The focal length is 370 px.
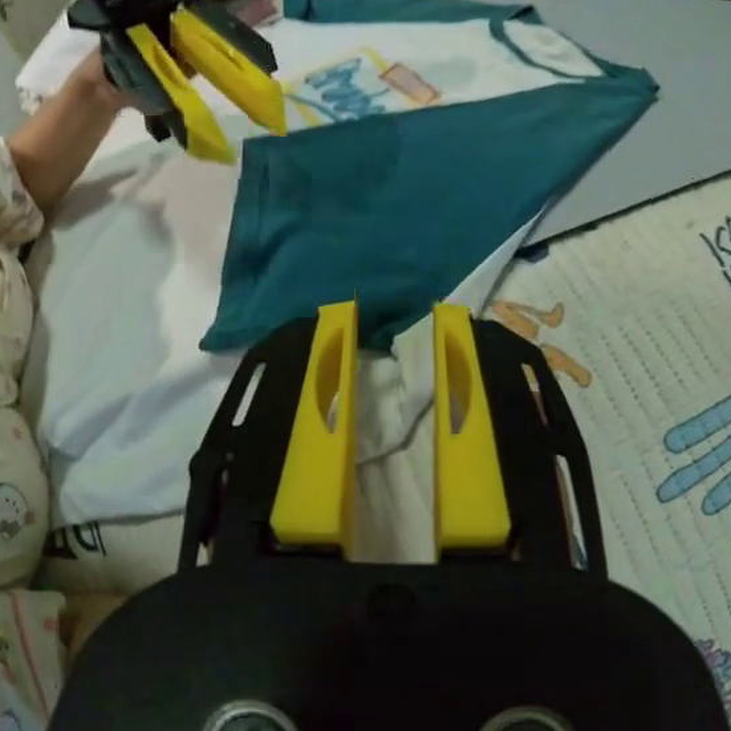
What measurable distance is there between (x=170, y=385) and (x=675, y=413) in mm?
534

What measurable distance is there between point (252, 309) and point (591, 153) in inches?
18.12

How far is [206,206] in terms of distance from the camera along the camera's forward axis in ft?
1.60

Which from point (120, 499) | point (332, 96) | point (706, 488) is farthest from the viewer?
point (332, 96)

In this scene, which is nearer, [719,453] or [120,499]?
[719,453]

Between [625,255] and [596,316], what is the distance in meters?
0.09

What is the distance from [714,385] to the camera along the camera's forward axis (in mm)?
276

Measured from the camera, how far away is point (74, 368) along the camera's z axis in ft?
1.45

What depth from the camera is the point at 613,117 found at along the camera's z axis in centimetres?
38.1

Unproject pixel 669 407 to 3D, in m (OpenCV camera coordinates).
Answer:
(0.287, 0.049, 0.285)

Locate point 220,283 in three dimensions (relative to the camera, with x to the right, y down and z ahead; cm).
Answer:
(-17.6, -9.5, 42.7)

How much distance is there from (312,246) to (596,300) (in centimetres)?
31.3

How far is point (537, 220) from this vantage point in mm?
360

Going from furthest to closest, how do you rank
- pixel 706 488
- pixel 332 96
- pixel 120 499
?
pixel 332 96 → pixel 120 499 → pixel 706 488

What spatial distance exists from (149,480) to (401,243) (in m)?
0.39

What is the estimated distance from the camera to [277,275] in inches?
15.84

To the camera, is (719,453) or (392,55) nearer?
(719,453)

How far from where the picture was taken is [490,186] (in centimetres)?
37.8

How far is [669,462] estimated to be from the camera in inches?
10.70

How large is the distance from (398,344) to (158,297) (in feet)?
1.06

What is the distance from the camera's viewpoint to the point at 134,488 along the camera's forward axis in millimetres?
390

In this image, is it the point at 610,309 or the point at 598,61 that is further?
the point at 598,61

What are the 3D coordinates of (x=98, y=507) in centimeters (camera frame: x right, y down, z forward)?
(-34.3, 18.9, 40.1)
